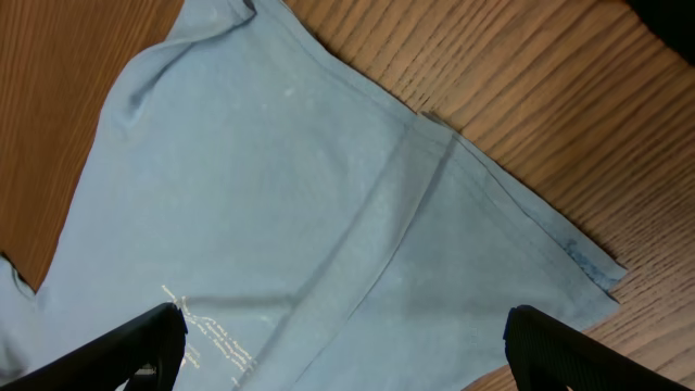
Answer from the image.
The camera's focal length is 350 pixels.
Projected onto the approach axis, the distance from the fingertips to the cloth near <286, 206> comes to 156 millimeters.
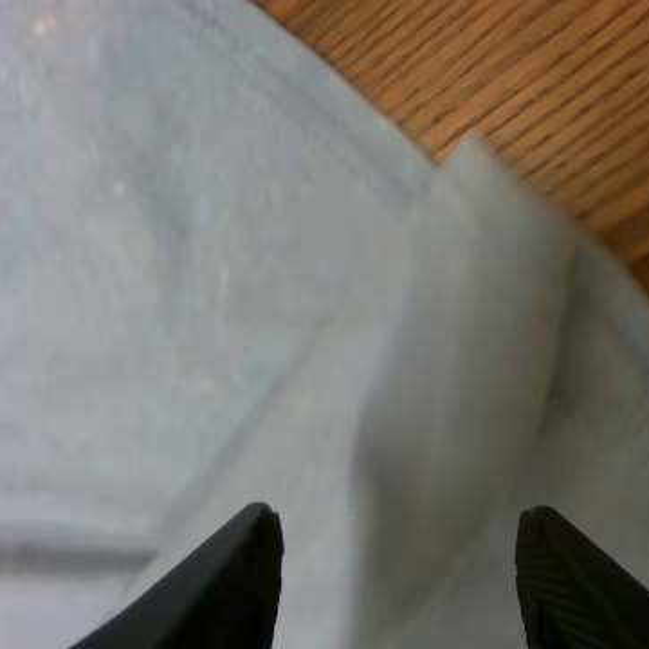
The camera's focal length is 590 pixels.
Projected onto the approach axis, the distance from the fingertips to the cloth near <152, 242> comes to 77 millimeters.
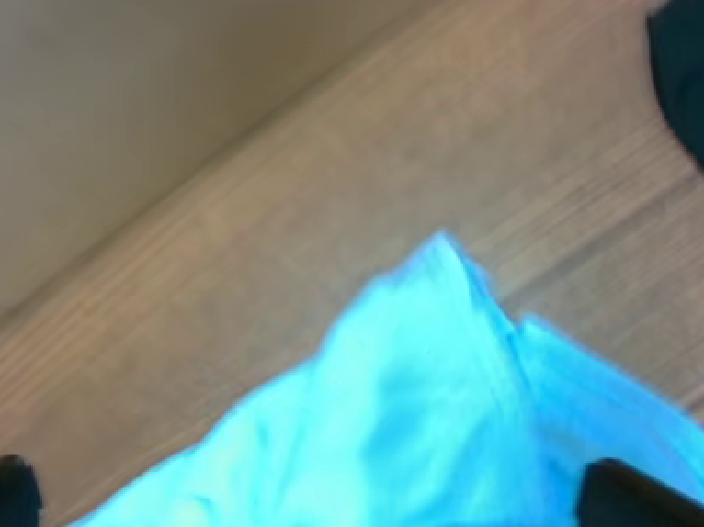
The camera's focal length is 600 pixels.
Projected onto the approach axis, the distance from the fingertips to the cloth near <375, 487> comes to 151 millimeters.
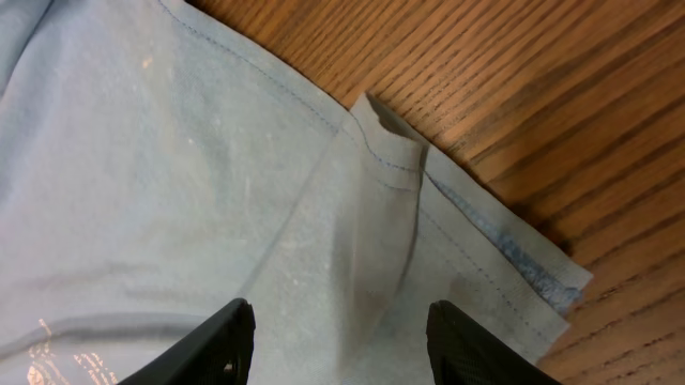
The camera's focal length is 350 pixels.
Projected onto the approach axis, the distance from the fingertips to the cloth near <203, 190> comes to 89 millimeters.
